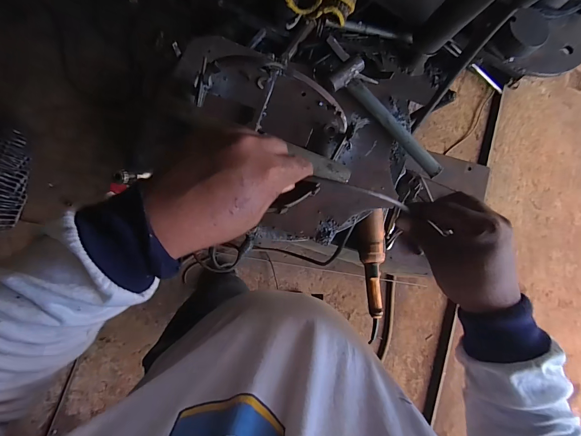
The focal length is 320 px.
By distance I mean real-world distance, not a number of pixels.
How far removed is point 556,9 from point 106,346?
158.6 cm

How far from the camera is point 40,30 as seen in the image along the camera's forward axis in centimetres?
161.4

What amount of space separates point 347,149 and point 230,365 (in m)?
0.401

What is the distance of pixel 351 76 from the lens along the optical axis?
1.759 feet

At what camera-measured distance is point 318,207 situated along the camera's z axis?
0.511 m

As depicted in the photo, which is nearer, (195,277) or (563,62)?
(563,62)

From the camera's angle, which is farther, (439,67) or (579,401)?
(579,401)

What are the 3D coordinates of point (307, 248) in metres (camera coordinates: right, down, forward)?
(0.070, 0.127, 1.304)

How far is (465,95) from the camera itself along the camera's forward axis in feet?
4.911

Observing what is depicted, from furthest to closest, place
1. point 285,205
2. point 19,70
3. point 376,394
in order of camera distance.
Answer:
point 19,70
point 285,205
point 376,394

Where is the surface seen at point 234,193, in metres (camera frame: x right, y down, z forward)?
(-0.038, -0.016, 0.214)

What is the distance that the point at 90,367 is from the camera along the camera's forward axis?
47.04 inches

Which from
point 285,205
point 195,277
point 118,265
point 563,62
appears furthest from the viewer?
point 195,277

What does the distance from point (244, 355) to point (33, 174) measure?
1.494m

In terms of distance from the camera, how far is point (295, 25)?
57.6 centimetres

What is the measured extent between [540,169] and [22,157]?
2.229 metres

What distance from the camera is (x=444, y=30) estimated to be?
0.511 m

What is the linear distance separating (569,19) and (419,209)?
574 mm

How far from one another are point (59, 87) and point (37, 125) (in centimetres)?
26.1

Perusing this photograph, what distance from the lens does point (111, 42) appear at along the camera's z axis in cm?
156.9

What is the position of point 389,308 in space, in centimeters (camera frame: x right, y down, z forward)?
(40.2, 37.0, 129.2)

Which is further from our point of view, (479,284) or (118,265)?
(479,284)

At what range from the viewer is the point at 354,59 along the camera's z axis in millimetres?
547
